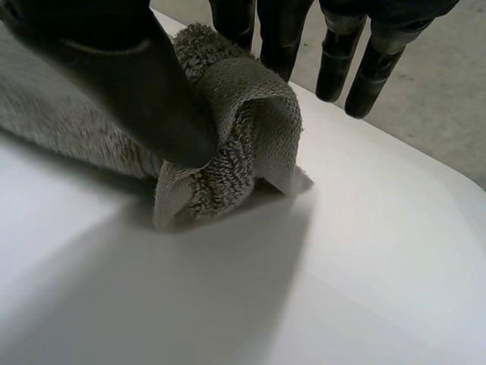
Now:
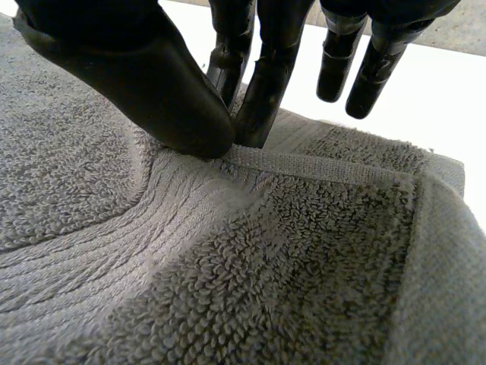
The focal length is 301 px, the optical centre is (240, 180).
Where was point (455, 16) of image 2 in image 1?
[303, 62]
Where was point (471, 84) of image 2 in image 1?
[305, 111]
